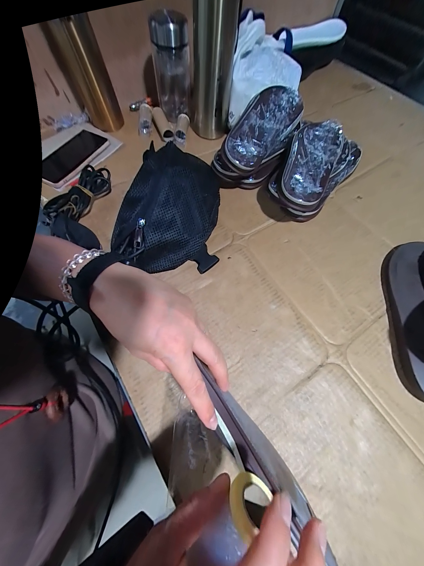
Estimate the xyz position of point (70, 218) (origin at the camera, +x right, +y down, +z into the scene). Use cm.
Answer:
(-23.7, -10.6, 33.2)

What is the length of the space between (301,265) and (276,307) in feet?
0.330

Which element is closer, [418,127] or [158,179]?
[158,179]

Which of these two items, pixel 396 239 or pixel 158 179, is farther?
pixel 396 239

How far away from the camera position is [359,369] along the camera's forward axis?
0.937 ft

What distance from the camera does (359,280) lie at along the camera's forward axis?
347 millimetres

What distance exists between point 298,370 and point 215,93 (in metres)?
0.570

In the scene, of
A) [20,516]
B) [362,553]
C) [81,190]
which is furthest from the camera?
[81,190]

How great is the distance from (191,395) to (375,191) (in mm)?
550

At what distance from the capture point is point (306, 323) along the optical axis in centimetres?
30.9

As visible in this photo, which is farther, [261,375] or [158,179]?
[158,179]

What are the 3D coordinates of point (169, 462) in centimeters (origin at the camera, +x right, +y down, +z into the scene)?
(-4.9, 20.8, 23.0)

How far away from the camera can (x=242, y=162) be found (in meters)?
0.362

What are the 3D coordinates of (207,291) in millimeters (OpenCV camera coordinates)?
(-7, 15, 327)

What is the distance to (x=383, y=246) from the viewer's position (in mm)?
381

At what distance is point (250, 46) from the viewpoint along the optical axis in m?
0.426

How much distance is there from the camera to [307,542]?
0.118m

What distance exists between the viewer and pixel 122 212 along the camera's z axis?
30.0 cm

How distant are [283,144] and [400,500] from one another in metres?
0.593

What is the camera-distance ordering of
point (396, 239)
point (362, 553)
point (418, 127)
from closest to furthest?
point (362, 553) → point (396, 239) → point (418, 127)

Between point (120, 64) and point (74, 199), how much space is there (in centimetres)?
45.1

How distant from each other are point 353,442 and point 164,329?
28.5cm

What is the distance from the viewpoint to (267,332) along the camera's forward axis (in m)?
0.304
